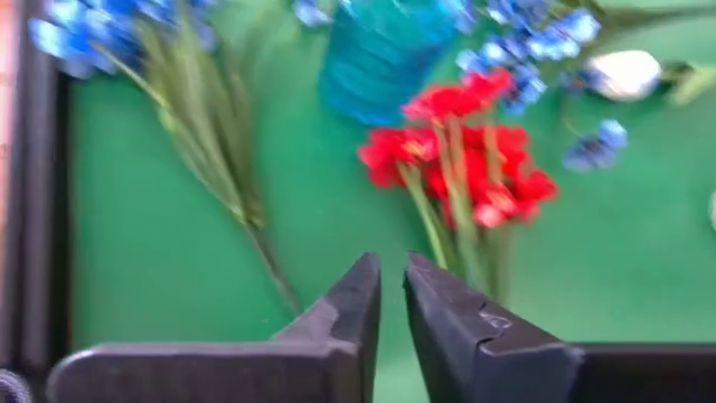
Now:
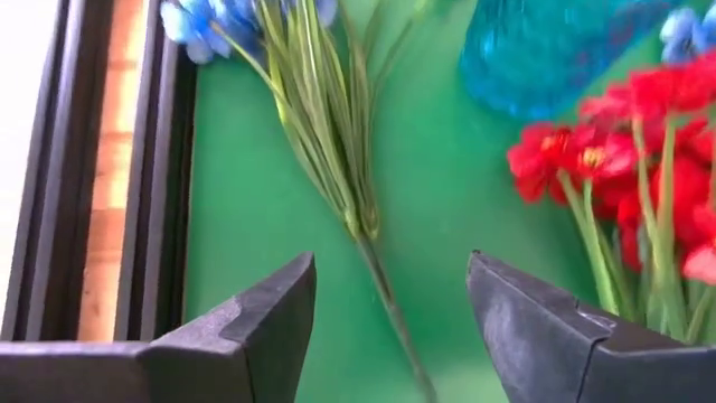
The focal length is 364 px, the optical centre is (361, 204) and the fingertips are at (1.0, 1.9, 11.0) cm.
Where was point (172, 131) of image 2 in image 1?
[53, 140]
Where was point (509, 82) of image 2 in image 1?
[356, 97]
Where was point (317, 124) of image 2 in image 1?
[203, 132]
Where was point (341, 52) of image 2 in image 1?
[221, 72]
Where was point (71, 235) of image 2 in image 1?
out of view
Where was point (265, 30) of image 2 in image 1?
[148, 52]
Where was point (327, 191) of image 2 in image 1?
[215, 188]
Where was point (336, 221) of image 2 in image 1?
[225, 213]
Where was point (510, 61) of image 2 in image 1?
[354, 81]
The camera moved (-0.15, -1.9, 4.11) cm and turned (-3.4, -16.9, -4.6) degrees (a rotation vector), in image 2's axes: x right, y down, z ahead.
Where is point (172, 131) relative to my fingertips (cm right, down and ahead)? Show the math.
In image 1: (53, 140)
Lens distortion: small, but there's too little parallax to triangulate reliably
Estimated depth ≈ 18.2 cm
Right of the camera = (x − centre x) × depth ÷ focal length = (172 − 361) × 18.2 ÷ 364 = -9.4 cm
Down from the camera = (y − centre y) × depth ÷ focal length = (131 − 204) × 18.2 ÷ 364 = -3.6 cm
Offset = (right, down, depth) − fingertips = (-9.4, -3.6, 18.2) − (1.0, 1.9, 11.0) = (-10.4, -5.5, 7.2) cm
Between the fingers? no
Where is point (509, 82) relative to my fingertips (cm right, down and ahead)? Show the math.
In image 1: (356, 97)
Lens distortion: small
With the camera's turn undone = (356, 97) rotated by (3.4, 16.9, 4.6) degrees = (477, 72)
Parallax in x = 477 − 509 = -32 px
Pixels from centre = 477 − 361 = 116 px
Depth = (focal length × move right − pixels from centre × move ahead) ÷ parallax = (364 × (-0.15) − 116 × 4.11) ÷ (-32) = (-54.6 − 476.76) ÷ (-32) = -531.36 ÷ (-32) = 16.6 cm
Right of the camera = (x − centre x) × depth ÷ focal length = (509 − 361) × 16.6 ÷ 364 = 6.7 cm
Down from the camera = (y − centre y) × depth ÷ focal length = (82 − 204) × 16.6 ÷ 364 = -5.6 cm
Offset = (right, down, depth) − fingertips = (6.7, -5.6, 16.6) − (1.0, 1.9, 11.0) = (5.7, -7.5, 5.6) cm
Between the fingers? no
